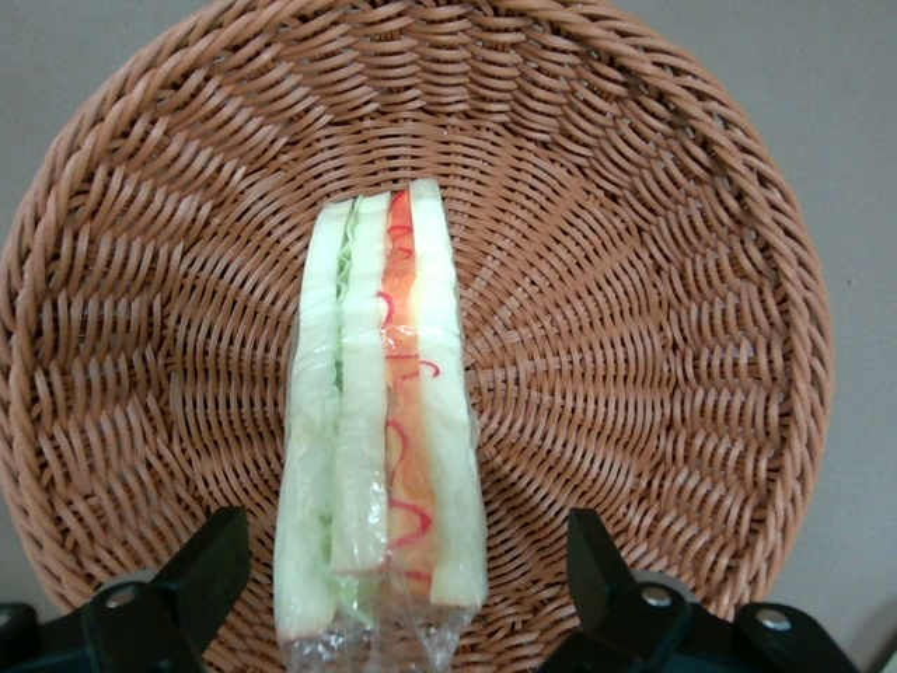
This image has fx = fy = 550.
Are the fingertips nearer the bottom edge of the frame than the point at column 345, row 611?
No
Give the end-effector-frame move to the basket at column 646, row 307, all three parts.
Right by 0.097 m, up by 0.055 m, forward by 0.081 m
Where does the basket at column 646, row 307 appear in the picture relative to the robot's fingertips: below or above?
Above
